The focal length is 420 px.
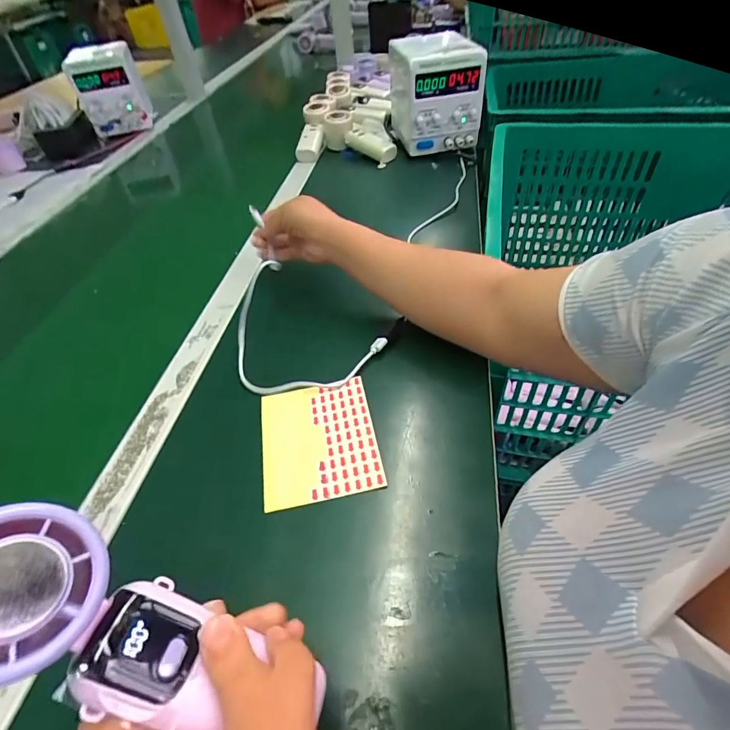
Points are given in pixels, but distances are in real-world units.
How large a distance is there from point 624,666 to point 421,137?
0.758 m

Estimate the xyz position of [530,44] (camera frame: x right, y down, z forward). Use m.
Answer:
(0.397, -0.769, 1.004)

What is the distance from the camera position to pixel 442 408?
1.275 ft

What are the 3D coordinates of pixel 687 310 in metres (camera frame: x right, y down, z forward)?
(0.156, -0.026, 0.203)

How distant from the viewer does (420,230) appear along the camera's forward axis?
0.601m

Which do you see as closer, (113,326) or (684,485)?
(684,485)

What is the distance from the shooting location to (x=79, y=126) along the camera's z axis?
98.7 centimetres

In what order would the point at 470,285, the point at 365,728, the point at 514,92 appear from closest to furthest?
the point at 365,728 → the point at 470,285 → the point at 514,92

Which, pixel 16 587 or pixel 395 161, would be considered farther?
pixel 395 161

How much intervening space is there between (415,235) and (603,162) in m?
0.395

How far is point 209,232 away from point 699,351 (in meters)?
1.403

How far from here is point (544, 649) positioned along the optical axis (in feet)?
0.667

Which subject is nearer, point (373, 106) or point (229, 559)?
point (229, 559)

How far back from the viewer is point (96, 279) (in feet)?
1.935

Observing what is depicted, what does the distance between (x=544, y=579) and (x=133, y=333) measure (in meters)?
0.634

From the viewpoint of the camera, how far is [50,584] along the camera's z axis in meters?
0.148

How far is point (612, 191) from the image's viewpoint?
29.65 inches

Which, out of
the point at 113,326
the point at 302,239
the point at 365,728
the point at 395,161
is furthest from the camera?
the point at 395,161

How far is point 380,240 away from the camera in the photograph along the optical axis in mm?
431

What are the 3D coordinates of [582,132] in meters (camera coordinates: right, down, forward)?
(0.364, -0.390, 0.702)

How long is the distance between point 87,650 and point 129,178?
117.7cm

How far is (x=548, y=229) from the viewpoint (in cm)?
83.9

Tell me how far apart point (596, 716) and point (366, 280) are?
14.43 inches
